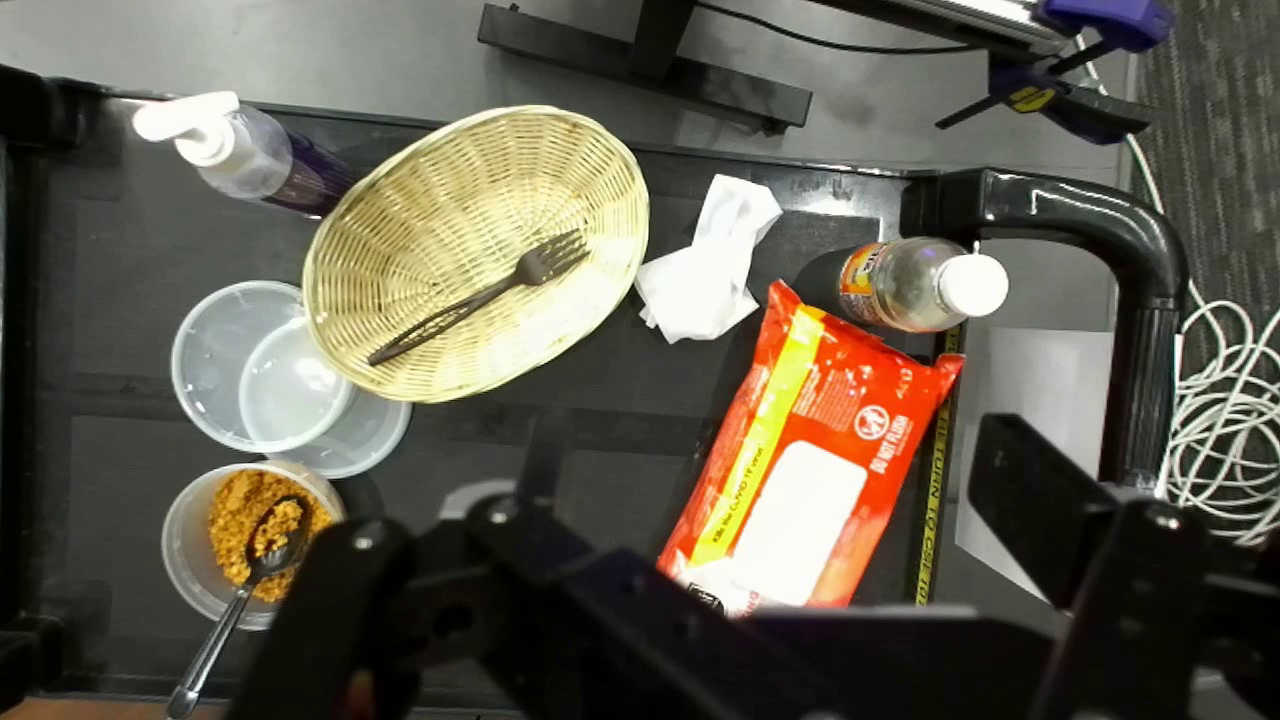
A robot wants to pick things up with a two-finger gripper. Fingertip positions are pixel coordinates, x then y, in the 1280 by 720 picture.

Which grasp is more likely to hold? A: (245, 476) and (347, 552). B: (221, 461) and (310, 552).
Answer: B

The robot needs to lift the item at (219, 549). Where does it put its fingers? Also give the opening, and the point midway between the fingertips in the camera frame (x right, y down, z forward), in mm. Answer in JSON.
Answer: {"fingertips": [[211, 464], [320, 535]], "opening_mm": 90, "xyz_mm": [-269, 101, 526]}

